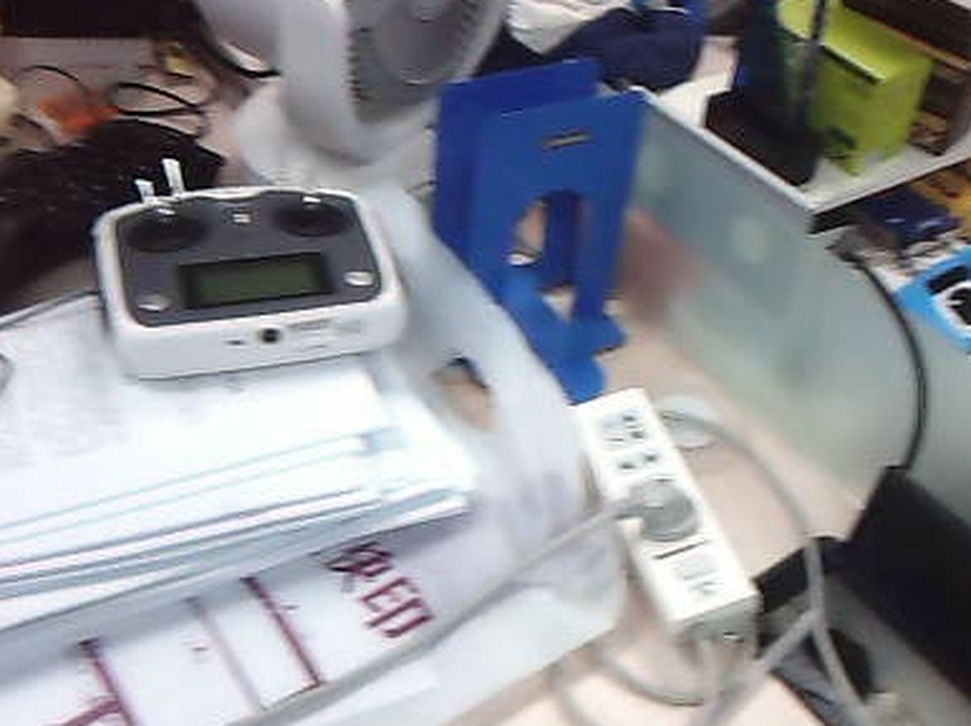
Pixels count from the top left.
So how far away from us is the power strip @ x=697, y=583 in this picture? 27.4 in
How broad is the power strip @ x=697, y=583? 2.2 in
